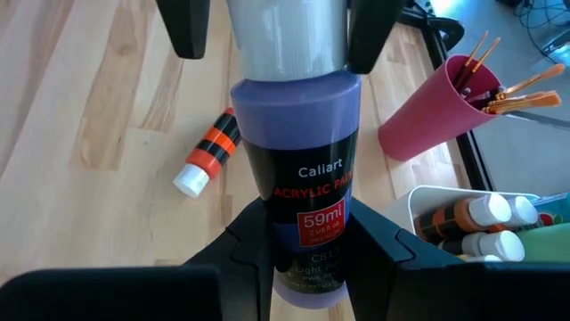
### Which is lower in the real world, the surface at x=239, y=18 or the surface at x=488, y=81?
The surface at x=488, y=81 is lower.

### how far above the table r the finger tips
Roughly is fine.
The tips are 0.19 m up.

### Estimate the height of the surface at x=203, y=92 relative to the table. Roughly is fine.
It's 0.00 m up.

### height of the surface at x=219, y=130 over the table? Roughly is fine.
Its height is 0.03 m.

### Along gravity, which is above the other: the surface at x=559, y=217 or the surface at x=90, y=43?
It's the surface at x=559, y=217.

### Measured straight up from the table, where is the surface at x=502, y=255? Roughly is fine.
It's 0.10 m up.

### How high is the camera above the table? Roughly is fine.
The camera is at 0.29 m.

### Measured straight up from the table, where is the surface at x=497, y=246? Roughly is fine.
Its height is 0.10 m.

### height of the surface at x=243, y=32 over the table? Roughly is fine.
It's 0.25 m up.

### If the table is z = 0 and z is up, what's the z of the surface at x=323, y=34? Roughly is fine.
Its height is 0.25 m.

